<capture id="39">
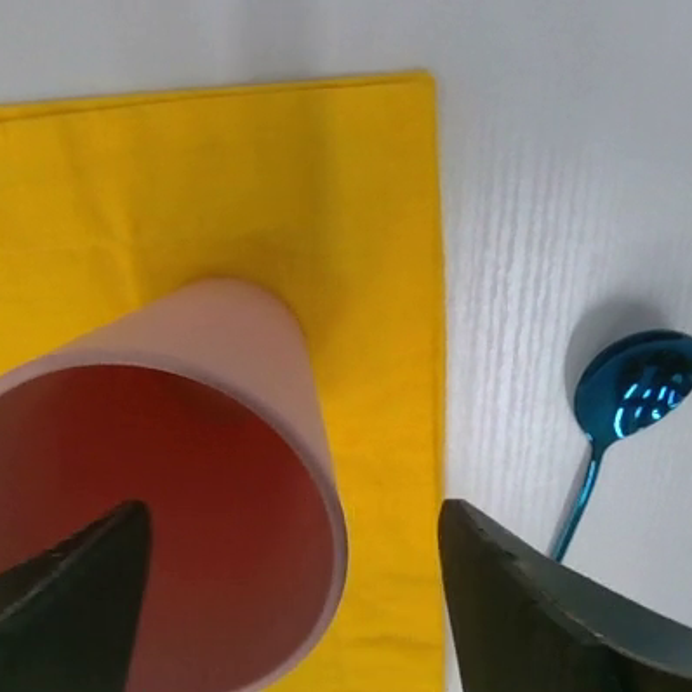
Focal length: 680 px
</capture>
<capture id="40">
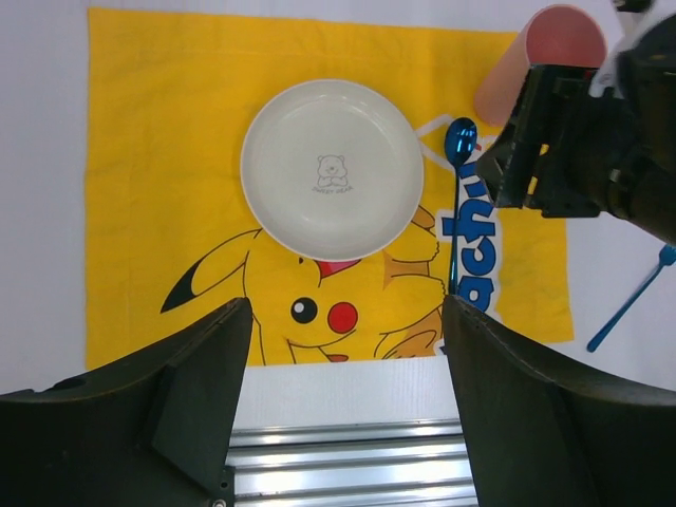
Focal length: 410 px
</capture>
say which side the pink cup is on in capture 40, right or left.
Right
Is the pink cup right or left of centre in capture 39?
Left
